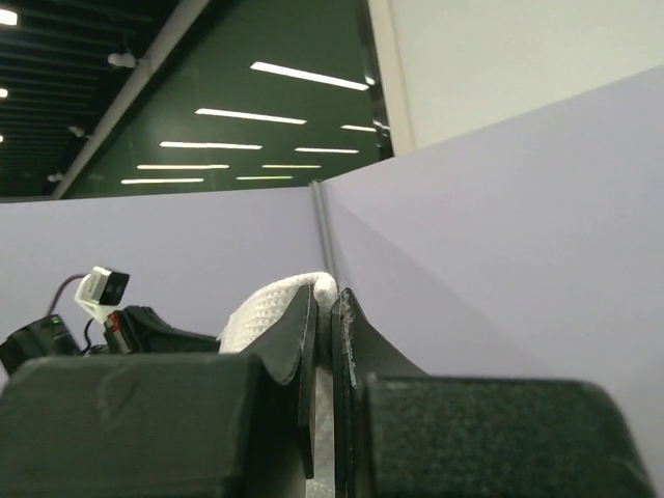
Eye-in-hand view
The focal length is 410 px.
Pixel (205, 166) sits 3088 mm from the camera.
Pixel (499, 232) appears at a camera distance of 794 mm.
From pixel (491, 119) to pixel (205, 81) it is 2538 mm.
Relative to the camera, pixel (491, 119) sits at a depth of 1002 mm.
The Euclidean distance from pixel (100, 470) to pixel (308, 47) measures 2362 mm.
Of the two, pixel (269, 347) and pixel (308, 47), the one nearest the camera is pixel (269, 347).
The depth of pixel (100, 470) is 29 mm.
Pixel (205, 81) has a depth from the camera of 2965 mm.
